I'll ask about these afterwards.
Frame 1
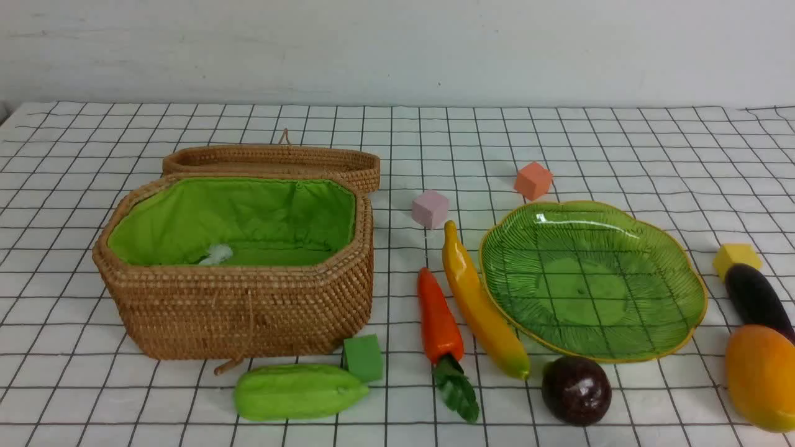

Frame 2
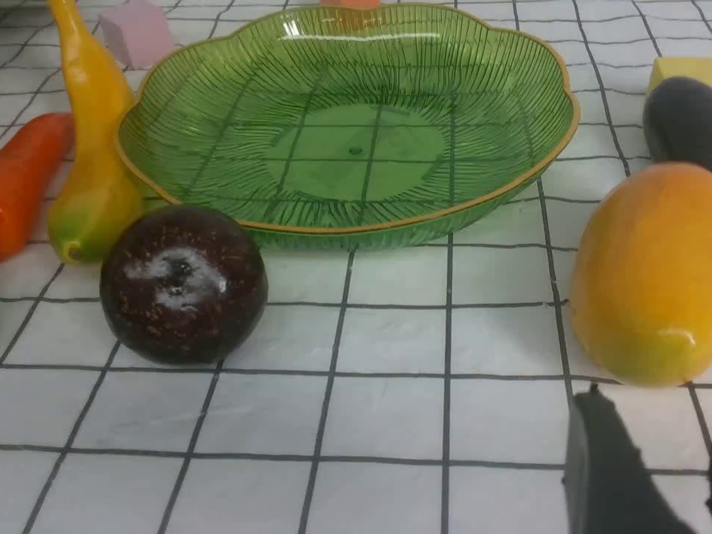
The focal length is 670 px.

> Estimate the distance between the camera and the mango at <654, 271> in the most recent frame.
Around 22.7 centimeters
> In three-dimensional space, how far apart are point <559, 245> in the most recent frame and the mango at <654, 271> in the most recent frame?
Around 9.8 centimeters
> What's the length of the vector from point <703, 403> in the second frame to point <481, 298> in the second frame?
Around 10.0 centimeters
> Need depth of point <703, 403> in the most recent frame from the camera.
Around 25.2 centimeters
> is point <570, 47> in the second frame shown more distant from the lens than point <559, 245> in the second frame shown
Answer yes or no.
Yes
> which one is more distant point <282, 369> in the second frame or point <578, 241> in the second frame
Point <578, 241> in the second frame
